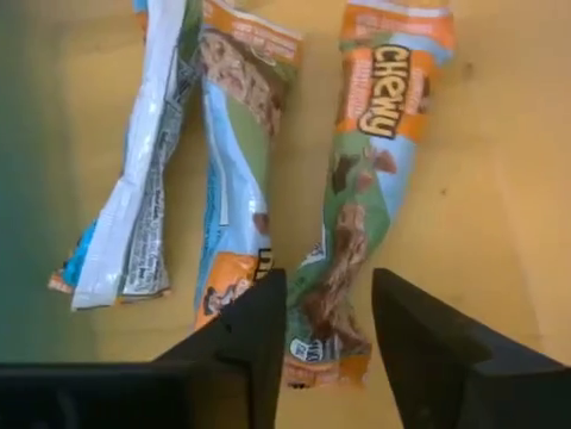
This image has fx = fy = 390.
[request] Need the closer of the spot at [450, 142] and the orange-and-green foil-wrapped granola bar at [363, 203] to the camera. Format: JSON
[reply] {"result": "orange-and-green foil-wrapped granola bar at [363, 203]"}
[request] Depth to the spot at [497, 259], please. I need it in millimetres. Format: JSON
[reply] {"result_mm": 131}
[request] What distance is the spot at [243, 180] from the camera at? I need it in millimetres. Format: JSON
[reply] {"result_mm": 116}
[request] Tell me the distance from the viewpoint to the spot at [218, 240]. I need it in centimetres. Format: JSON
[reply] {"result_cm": 11.8}
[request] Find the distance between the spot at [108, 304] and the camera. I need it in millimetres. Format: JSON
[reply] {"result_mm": 134}
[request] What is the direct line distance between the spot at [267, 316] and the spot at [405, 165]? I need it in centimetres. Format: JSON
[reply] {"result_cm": 6.8}
